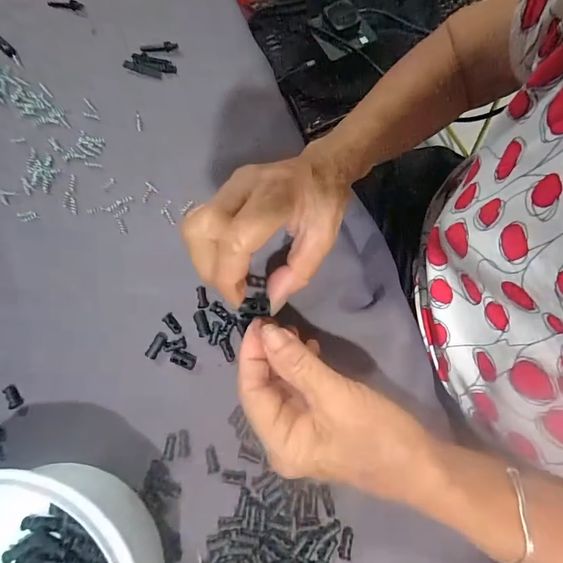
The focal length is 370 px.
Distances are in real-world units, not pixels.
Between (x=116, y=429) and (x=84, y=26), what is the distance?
0.365 metres

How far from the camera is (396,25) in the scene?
51.0cm

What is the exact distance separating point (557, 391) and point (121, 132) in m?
0.377

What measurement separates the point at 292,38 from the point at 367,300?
41.1cm

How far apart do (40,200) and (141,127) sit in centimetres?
10.5

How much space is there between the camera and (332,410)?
19.1 cm

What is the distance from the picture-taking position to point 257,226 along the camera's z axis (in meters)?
0.199

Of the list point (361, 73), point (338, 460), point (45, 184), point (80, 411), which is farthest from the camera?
point (361, 73)

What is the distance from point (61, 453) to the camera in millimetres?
272

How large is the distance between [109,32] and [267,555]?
46.4cm

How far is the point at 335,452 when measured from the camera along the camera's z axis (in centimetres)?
18.9

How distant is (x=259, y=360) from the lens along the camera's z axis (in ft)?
0.724

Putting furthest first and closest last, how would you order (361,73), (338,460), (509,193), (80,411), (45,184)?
(361,73) > (45,184) > (80,411) > (509,193) > (338,460)

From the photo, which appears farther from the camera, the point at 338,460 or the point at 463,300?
the point at 463,300

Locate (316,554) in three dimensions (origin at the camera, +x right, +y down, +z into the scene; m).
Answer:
(0.024, 0.186, 0.255)

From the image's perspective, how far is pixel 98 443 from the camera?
0.275m

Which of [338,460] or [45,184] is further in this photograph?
[45,184]

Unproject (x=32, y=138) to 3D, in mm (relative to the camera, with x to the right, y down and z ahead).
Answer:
(-215, -123, 321)

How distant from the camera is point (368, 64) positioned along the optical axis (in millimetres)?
495

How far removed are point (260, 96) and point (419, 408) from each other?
0.949ft

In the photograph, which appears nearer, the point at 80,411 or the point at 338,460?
the point at 338,460

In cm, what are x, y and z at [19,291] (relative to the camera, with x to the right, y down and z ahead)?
(-20.9, 0.8, 30.0)

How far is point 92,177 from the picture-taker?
1.039 feet
